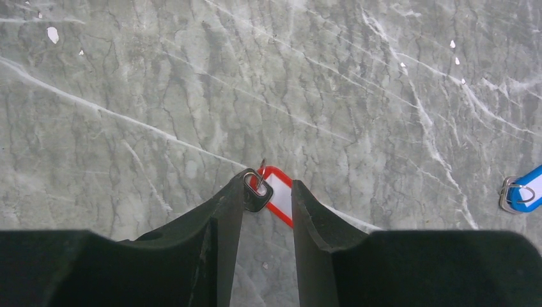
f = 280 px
Question: If you stuck a marker halfway between the red key @ [279, 194] and the blue key @ [525, 192], which side of the marker would the red key @ [279, 194] be on, left or right?
1: left 2: right
Answer: 1

Question: Suppose the picture is spun 180°: on which side of the red key @ [279, 194] does the blue key @ [525, 192] land, right or left?
1: left 2: right
Answer: 1

